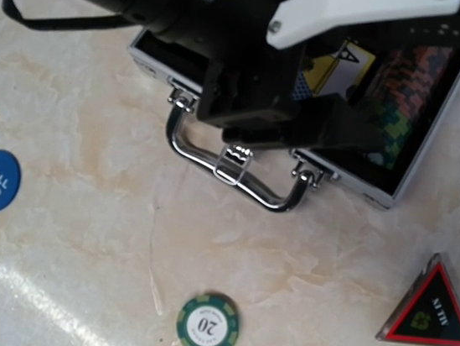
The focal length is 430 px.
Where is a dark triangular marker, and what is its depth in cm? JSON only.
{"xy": [428, 317], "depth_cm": 25.7}
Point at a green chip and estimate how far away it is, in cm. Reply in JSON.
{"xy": [207, 321], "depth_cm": 26.7}
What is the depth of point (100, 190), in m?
0.293
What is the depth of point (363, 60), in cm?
27.4
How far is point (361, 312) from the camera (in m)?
0.270
